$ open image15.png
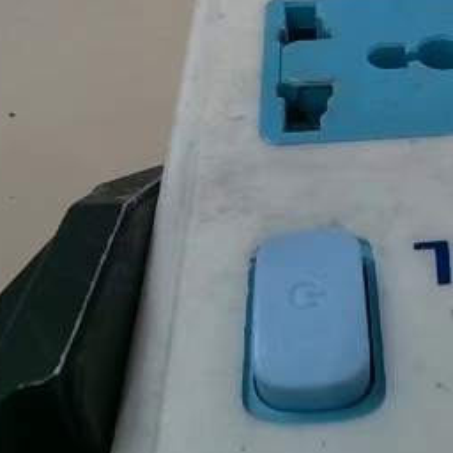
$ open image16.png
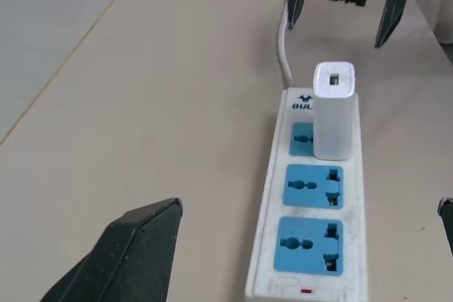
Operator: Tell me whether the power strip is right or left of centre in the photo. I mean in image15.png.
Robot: Right.
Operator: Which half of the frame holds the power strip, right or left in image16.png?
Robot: Right.
